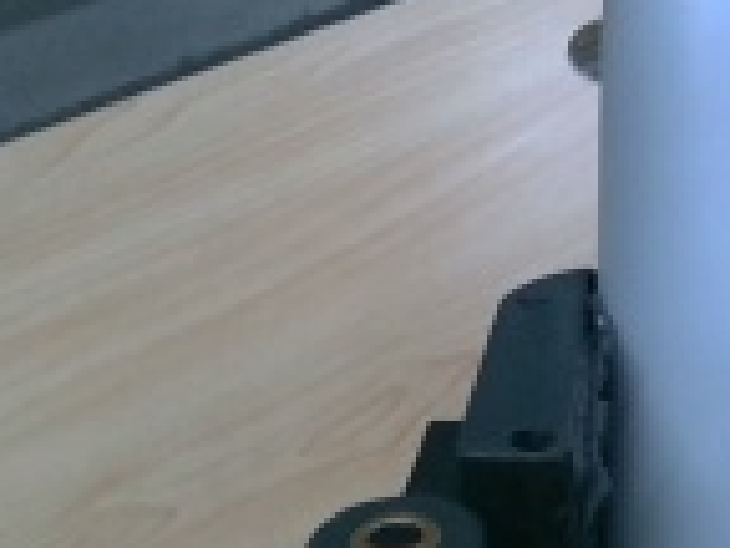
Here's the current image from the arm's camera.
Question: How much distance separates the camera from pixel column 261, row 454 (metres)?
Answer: Pixel column 261, row 454 sits about 0.335 metres away.

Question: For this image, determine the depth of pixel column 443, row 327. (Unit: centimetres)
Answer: I'd estimate 35.8 centimetres.

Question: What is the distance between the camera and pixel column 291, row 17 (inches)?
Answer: The camera is 60.5 inches from pixel column 291, row 17.

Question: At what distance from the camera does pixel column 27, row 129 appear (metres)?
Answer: 1.455 metres or so.

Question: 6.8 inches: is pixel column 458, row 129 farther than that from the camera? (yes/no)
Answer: yes

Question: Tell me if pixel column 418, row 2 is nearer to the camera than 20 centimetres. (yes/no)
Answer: no

